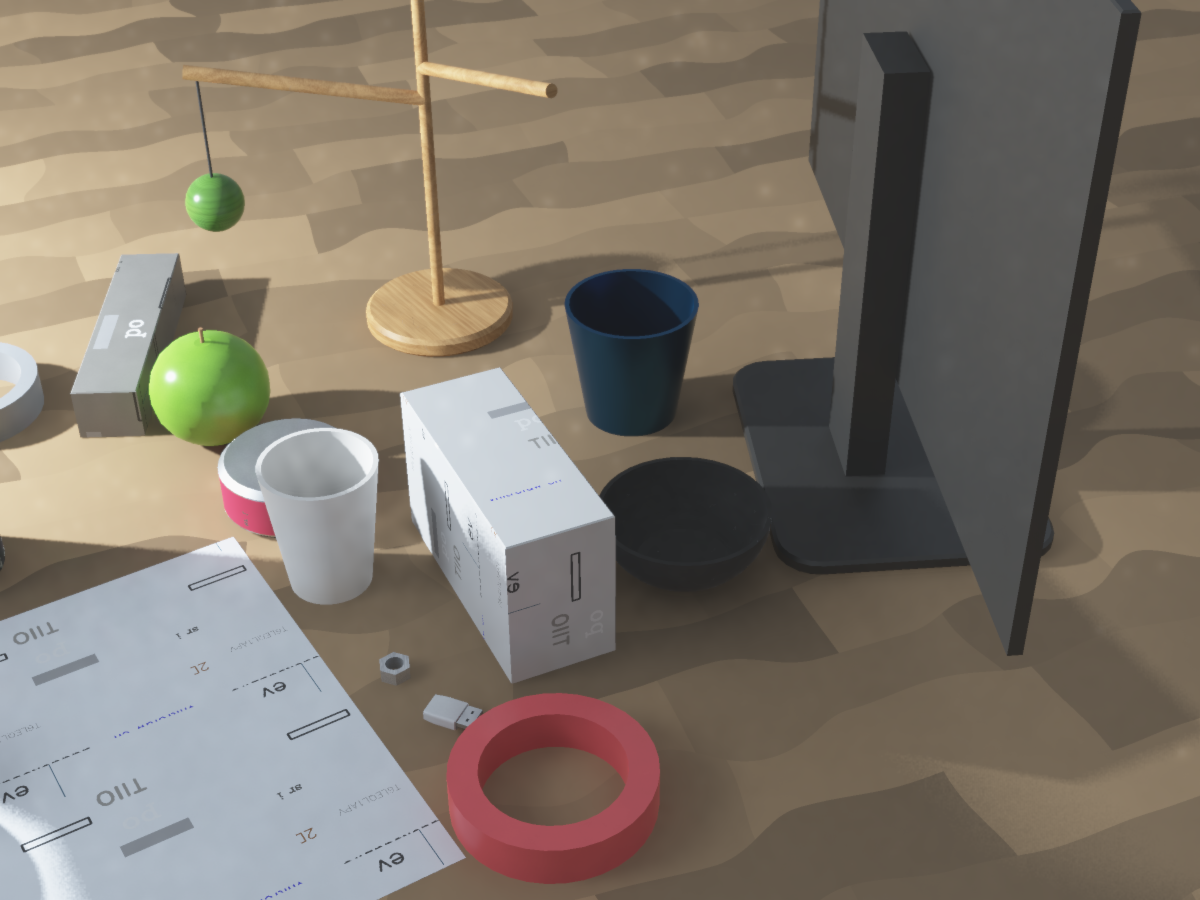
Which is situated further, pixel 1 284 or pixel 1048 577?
pixel 1 284

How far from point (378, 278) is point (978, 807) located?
0.639 m

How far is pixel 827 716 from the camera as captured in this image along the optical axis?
36.78 inches

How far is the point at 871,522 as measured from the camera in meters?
1.053

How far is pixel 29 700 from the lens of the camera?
948 millimetres

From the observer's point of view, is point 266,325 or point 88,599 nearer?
point 88,599

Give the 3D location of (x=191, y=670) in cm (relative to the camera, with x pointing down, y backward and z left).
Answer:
(12.2, -96.6, 22.7)

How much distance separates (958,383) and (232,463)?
1.446 feet

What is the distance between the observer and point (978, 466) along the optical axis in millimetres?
888

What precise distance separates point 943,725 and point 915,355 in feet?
0.706

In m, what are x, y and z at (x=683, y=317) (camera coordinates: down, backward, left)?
(-0.087, -1.141, -0.055)

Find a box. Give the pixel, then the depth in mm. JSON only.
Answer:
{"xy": [128, 345], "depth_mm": 1169}

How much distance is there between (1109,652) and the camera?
97.3 cm

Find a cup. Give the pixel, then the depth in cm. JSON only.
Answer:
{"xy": [631, 367], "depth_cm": 110.0}

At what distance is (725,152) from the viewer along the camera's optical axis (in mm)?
1475

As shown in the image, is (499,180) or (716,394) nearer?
(716,394)

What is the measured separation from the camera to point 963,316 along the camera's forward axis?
2.953 ft

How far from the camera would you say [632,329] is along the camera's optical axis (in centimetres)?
116.9

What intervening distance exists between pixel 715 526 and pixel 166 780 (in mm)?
354
